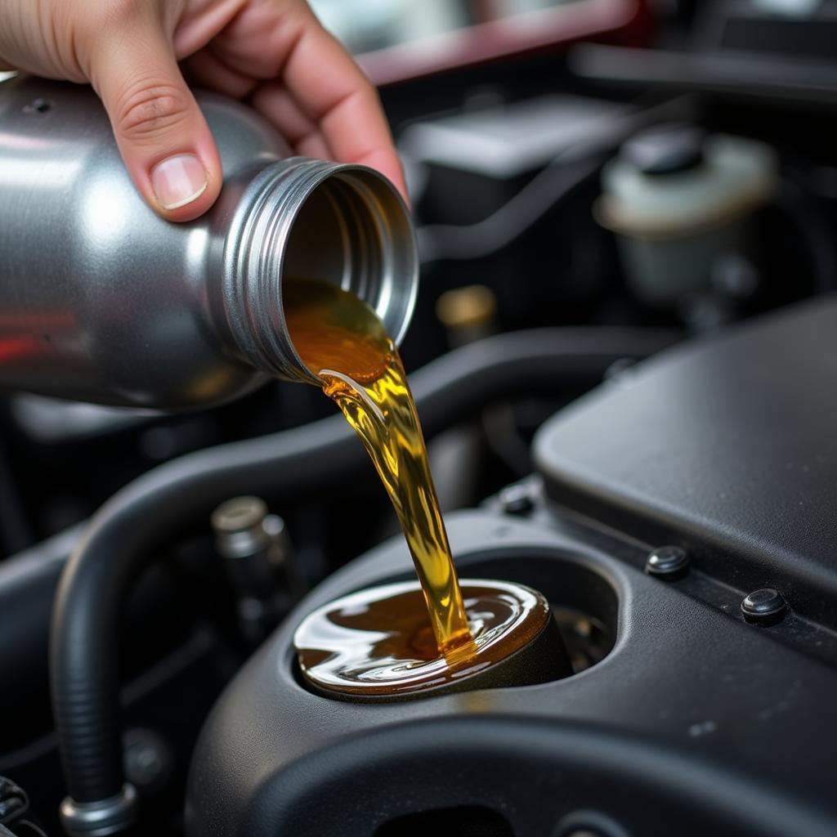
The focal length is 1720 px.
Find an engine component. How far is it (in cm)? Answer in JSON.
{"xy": [682, 206], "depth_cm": 104.6}
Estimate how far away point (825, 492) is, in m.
0.645
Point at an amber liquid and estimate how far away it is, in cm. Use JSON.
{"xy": [381, 430], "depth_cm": 66.1}
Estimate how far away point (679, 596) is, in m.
0.636
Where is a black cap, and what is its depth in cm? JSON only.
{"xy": [665, 149], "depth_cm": 106.3}
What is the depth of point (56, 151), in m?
0.664
